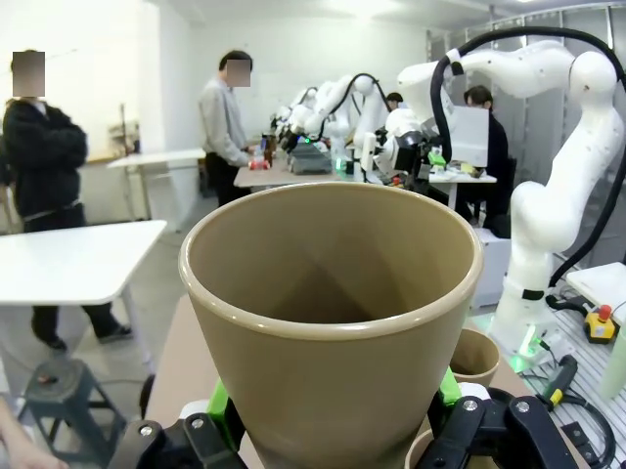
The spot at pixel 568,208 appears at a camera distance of 57.1 centimetres.
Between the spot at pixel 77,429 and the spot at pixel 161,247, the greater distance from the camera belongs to the spot at pixel 161,247.
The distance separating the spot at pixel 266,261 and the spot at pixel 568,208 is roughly 69.0 centimetres.
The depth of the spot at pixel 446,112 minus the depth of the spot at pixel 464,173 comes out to -154.2 centimetres.
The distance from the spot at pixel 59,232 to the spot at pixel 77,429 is 78.6 centimetres.
